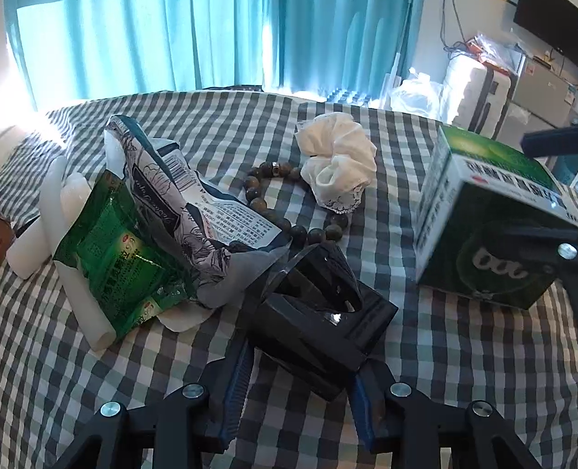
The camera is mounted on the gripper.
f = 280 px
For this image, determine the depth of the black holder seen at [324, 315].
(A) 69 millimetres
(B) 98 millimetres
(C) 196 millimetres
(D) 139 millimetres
(B) 98 millimetres
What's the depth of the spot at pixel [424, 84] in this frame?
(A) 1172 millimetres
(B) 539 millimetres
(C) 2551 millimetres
(A) 1172 millimetres
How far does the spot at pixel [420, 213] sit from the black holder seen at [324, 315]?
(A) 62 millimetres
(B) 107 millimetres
(B) 107 millimetres
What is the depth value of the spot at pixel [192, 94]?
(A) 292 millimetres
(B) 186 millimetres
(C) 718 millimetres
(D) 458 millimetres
(A) 292 millimetres
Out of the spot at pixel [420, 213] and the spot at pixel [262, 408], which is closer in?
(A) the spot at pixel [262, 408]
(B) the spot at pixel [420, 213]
(A) the spot at pixel [262, 408]
